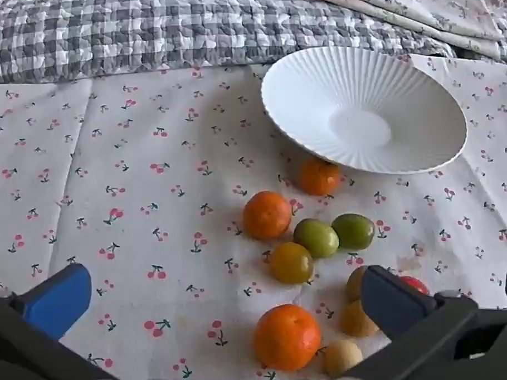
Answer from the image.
> Looking at the picture, would you say the cherry-print cloth at pixel (37, 186) is left or right of the white ribbed plate at pixel (366, 85)?
left
> depth relative to the camera, the dark yellow-green fruit at pixel (290, 263) vs the white ribbed plate at pixel (366, 85): farther or closer?
closer
> right or left: where does the dark yellow-green fruit at pixel (290, 263) have to go to get to the cherry-print cloth at pixel (37, 186)?
left
> Hey, can you tell me if the dark yellow-green fruit at pixel (290, 263) is narrower than 0.02 meters? Return a boolean.
false
> If the robot picked up the dark yellow-green fruit at pixel (290, 263), which way would it have to carry it in the image to reach the cherry-print cloth at pixel (37, 186), down or up?
up
> Starting at the cherry-print cloth at pixel (37, 186) in the picture, would you move down or up to reach the white ribbed plate at pixel (366, 85)?
up
